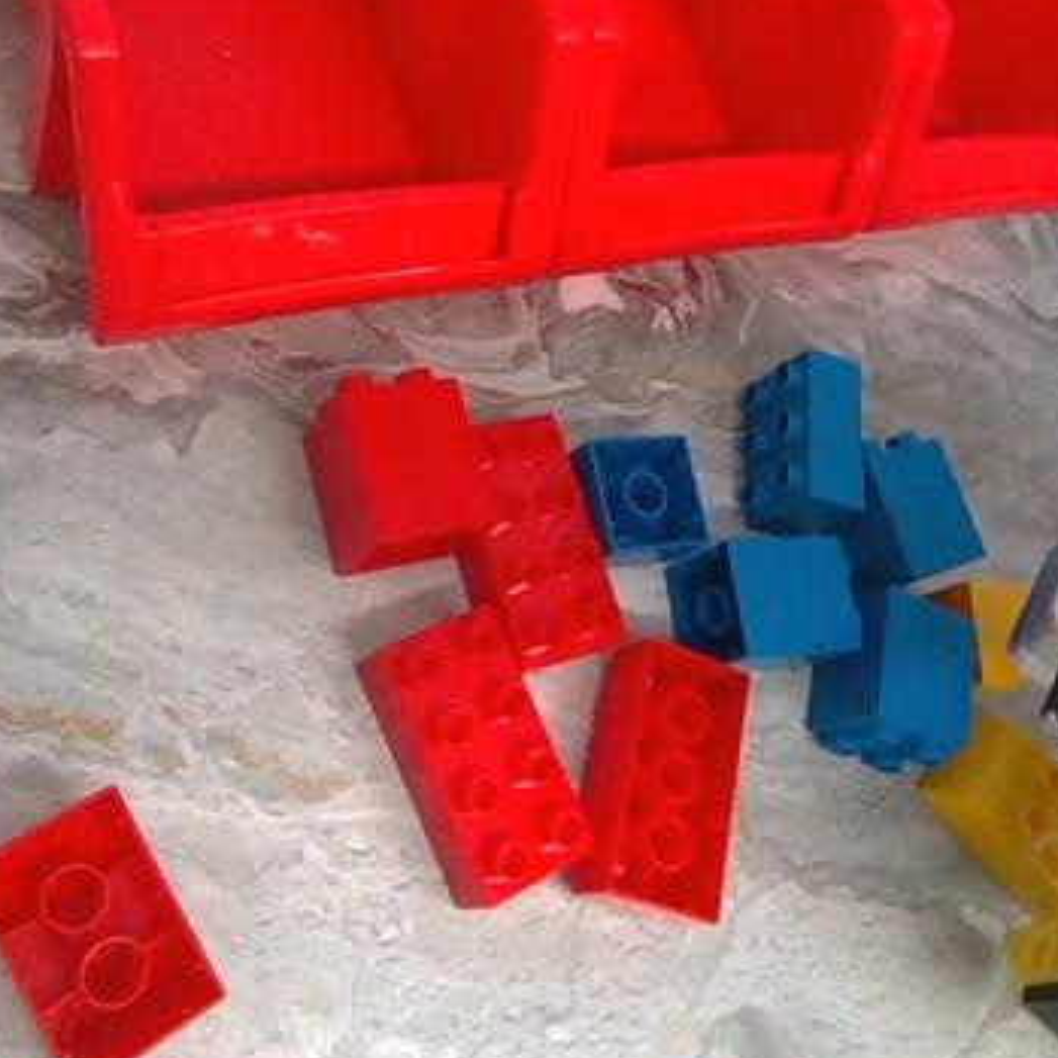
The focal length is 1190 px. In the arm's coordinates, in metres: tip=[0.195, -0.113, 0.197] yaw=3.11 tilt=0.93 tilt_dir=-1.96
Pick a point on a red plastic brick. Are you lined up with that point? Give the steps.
Red plastic brick: pixel (104, 956)
Spot straight below the gripper: (165, 931)
Gap right in the image: about -0.011 m
Gap up in the image: about -0.005 m
Image right, in the arm's axes = (cos(yaw), sin(yaw)) = (cos(3.11), sin(3.11)) = (-1.000, 0.032)
Image up, in the arm's axes = (-sin(yaw), cos(yaw)) = (-0.032, -1.000)
Move = gap right * image right + gap up * image up = -0.011 * (-1.000, 0.032) + (-0.005) * (-0.032, -1.000) = (0.011, 0.005) m
Goal = tip + move = (0.195, -0.113) + (0.011, 0.005) = (0.206, -0.108) m
Distance to move = sqrt(0.011^2 + 0.005^2) = 0.012 m
Lined up (within 0.02 m)? 0.012 < 0.02, so yes
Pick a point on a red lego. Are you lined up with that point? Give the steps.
Red lego: pixel (668, 729)
Spot straight below the gripper: (165, 931)
Gap right in the image: about 0.118 m
Gap up in the image: about 0.049 m
Image right, in the arm's axes = (cos(yaw), sin(yaw)) = (cos(3.11), sin(3.11)) = (-1.000, 0.032)
Image up, in the arm's axes = (-sin(yaw), cos(yaw)) = (-0.032, -1.000)
Move = gap right * image right + gap up * image up = 0.118 * (-1.000, 0.032) + 0.049 * (-0.032, -1.000) = (-0.120, -0.045) m
Goal = tip + move = (0.195, -0.113) + (-0.120, -0.045) = (0.075, -0.158) m
Distance to move = sqrt((-0.120)^2 + (-0.045)^2) = 0.128 m
Lined up (within 0.02 m)? 0.128 >= 0.02, so no
